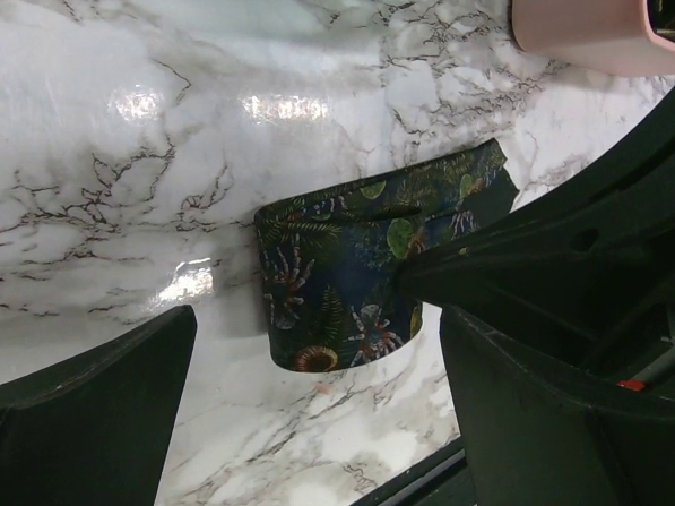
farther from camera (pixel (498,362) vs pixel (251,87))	pixel (251,87)
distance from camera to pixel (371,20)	231mm
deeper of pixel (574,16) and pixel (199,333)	pixel (574,16)
